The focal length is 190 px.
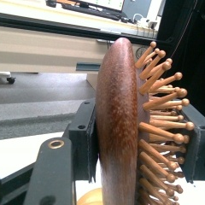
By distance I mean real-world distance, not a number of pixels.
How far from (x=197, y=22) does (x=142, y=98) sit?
4.368ft

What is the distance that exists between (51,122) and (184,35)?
1111mm

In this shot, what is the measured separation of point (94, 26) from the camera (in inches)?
50.13

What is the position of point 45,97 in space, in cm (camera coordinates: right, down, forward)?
(-49.3, -4.1, 166.2)

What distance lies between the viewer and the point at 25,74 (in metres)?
1.975

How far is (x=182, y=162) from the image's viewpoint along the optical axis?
8.3cm

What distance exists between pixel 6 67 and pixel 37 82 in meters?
0.636

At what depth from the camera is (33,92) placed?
169.4 centimetres

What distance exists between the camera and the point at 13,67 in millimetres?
1254

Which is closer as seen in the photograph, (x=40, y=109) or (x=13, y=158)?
(x=13, y=158)

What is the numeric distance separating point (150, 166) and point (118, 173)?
0.017 metres

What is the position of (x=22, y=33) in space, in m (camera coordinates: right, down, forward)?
(-0.476, -0.418, 1.144)

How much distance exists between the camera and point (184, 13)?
3.750ft

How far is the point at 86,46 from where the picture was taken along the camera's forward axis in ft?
4.448

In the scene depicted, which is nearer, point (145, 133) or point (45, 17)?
point (145, 133)

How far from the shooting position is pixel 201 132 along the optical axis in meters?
0.075
